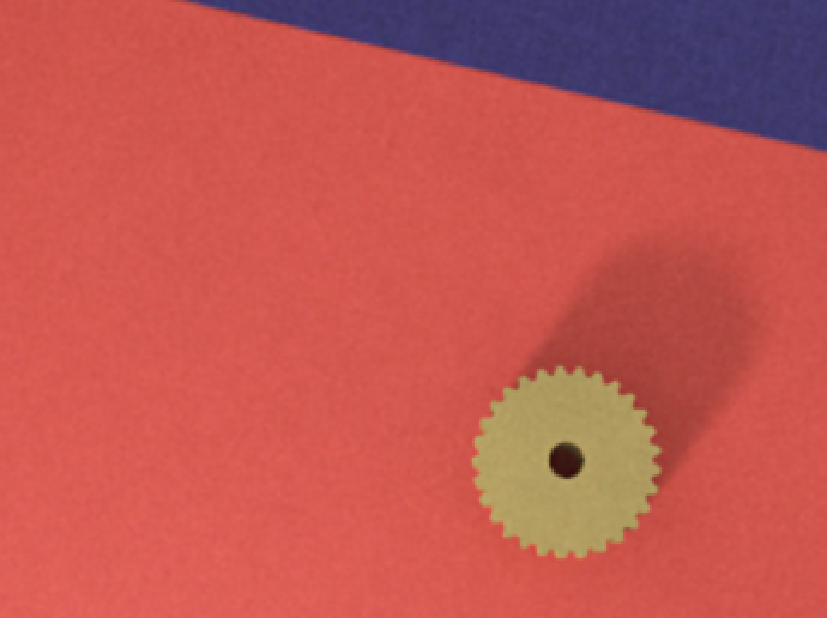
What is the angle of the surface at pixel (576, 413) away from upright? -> ~90 deg
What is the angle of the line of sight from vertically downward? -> ~13 deg
